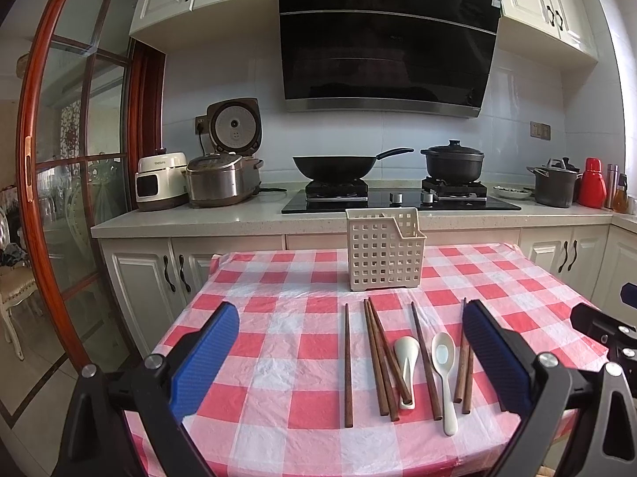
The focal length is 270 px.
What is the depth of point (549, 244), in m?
0.823
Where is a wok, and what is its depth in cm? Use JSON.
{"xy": [324, 169], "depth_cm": 91.1}
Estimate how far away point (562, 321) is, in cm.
36.4
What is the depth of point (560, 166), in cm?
92.8
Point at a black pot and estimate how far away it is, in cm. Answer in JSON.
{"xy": [453, 163], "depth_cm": 93.0}
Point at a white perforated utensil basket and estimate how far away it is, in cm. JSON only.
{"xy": [385, 239], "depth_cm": 50.4}
